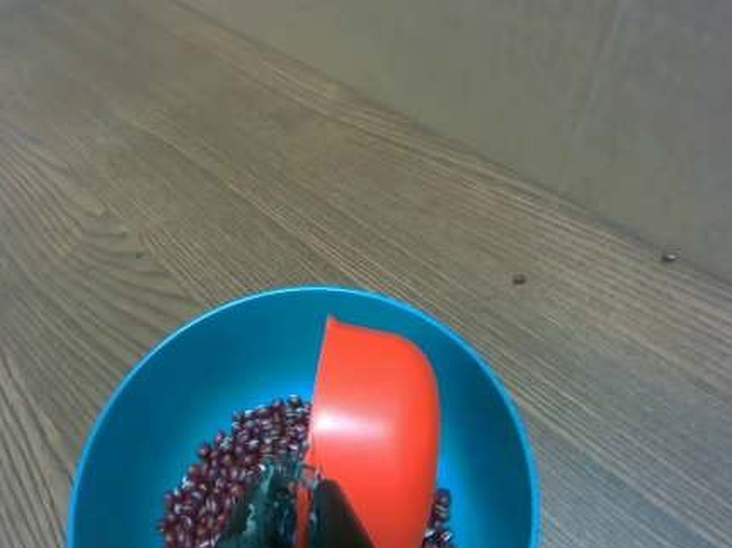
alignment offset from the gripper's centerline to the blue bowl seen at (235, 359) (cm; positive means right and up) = (-3.6, -6.3)
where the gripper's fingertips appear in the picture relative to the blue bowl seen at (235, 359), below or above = below
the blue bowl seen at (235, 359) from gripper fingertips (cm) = 17.3
